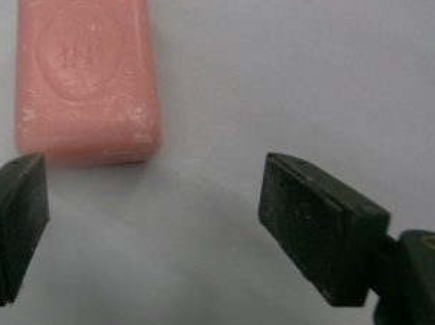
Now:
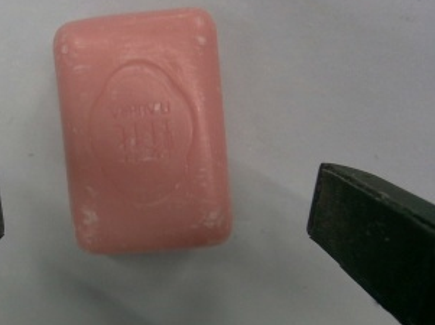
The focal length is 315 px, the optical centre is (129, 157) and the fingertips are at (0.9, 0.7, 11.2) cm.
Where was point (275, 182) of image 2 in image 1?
[211, 123]
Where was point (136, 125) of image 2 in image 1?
[75, 41]
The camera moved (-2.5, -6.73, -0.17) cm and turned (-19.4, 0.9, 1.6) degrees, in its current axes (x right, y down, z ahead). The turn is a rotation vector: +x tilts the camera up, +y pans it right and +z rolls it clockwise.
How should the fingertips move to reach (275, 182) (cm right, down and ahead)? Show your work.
Match in image 1: (211, 123)
Lens distortion: small
Corrected for the turn = (211, 123) rotated by (19.4, -0.9, -1.6) degrees = (211, 4)
Shift in y = 4 - 182 = -178 px
Pixels from centre = 4 - 157 = -153 px
Depth = (focal length × move down - pixels from centre × move ahead) / shift = (315 × (-6.73) - (-153) × (-0.17)) / (-178) = (-2119.95 - 26.01) / (-178) = -2145.96 / (-178) = 12.1 cm
Right of the camera = (x - centre x) × depth / focal length = (275 - 129) × 12.1 / 315 = 5.6 cm
Down from the camera = (y - centre y) × depth / focal length = (182 - 157) × 12.1 / 315 = 1.0 cm
Offset = (right, down, depth) - fingertips = (5.6, 1.0, 12.1) - (0.9, 0.7, 11.2) = (4.7, 0.3, 0.9) cm
Between the fingers? maybe
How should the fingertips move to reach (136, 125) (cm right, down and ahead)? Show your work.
Match in image 1: (75, 41)
Lens distortion: small
Corrected for the turn = (75, 41) rotated by (19.4, -0.9, -1.6) degrees = (52, -102)
Shift in y = -102 - 125 = -227 px
Pixels from centre = -102 - 157 = -259 px
Depth = (focal length × move down - pixels from centre × move ahead) / shift = (315 × (-6.73) - (-259) × (-0.17)) / (-227) = (-2119.95 - 44.03) / (-227) = -2163.98 / (-227) = 9.5 cm
Right of the camera = (x - centre x) × depth / focal length = (136 - 129) × 9.5 / 315 = 0.2 cm
Down from the camera = (y - centre y) × depth / focal length = (125 - 157) × 9.5 / 315 = -1.0 cm
Offset = (right, down, depth) - fingertips = (0.2, -1.0, 9.5) - (0.9, 0.7, 11.2) = (-0.7, -1.7, -1.7) cm
Between the fingers? no
